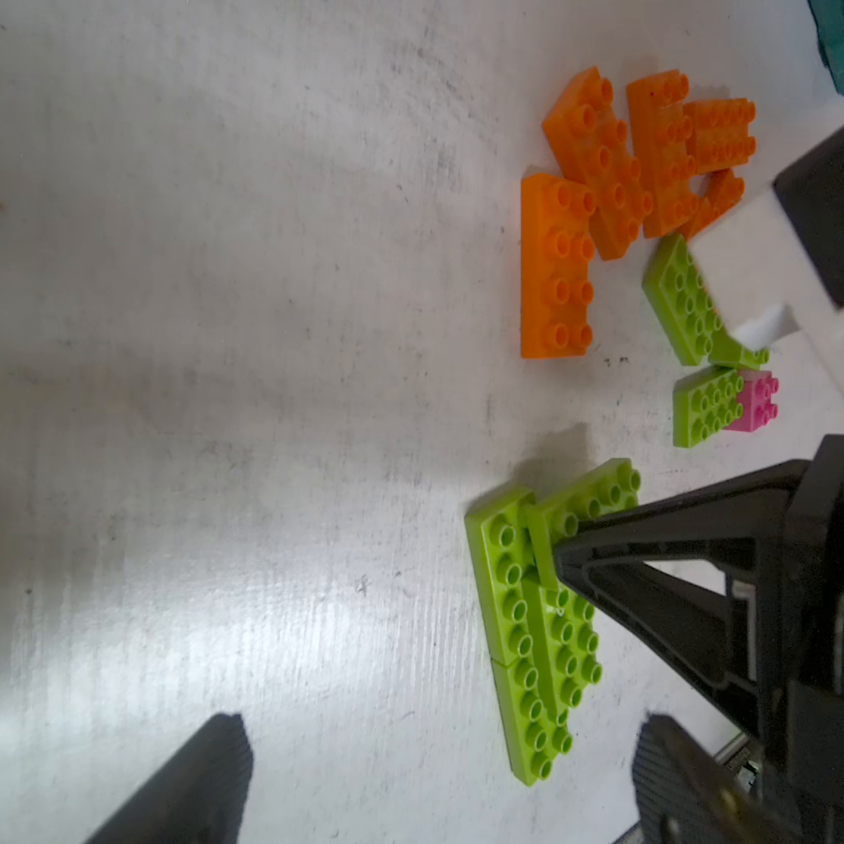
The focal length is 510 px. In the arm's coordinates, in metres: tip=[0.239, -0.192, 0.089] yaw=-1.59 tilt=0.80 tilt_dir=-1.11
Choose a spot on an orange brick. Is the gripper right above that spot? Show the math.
Orange brick: at (585, 130)
Going straight down, the gripper lands at: (271, 610)
Error right in the image ≈ 0.122 m
Error up in the image ≈ 0.151 m
Image right, in the arm's axes = (cos(yaw), sin(yaw)) = (cos(-1.59), sin(-1.59)) = (-0.019, -1.000)
Image up, in the arm's axes = (-sin(yaw), cos(yaw)) = (1.000, -0.019)
Move = error right × image right + error up × image up = 0.122 × (-0.019, -1.000) + 0.151 × (1.000, -0.019) = (0.149, -0.125) m
New position = tip + move = (0.239, -0.192) + (0.149, -0.125) = (0.388, -0.317) m
Distance to move = √(0.149² + (-0.125)²) = 0.194 m
Lined up (within 0.02 m)? 0.194 ≥ 0.02, so no
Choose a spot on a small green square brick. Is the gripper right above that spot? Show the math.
Small green square brick: at (706, 409)
Going straight down, the gripper lands at: (271, 610)
Error right in the image ≈ 0.254 m
Error up in the image ≈ 0.047 m
Image right, in the arm's axes = (cos(yaw), sin(yaw)) = (cos(-1.59), sin(-1.59)) = (-0.019, -1.000)
Image up, in the arm's axes = (-sin(yaw), cos(yaw)) = (1.000, -0.019)
Move = error right × image right + error up × image up = 0.254 × (-0.019, -1.000) + 0.047 × (1.000, -0.019) = (0.042, -0.255) m
New position = tip + move = (0.239, -0.192) + (0.042, -0.255) = (0.281, -0.447) m
Distance to move = √(0.042² + (-0.255)²) = 0.258 m
Lined up (within 0.02 m)? 0.258 ≥ 0.02, so no
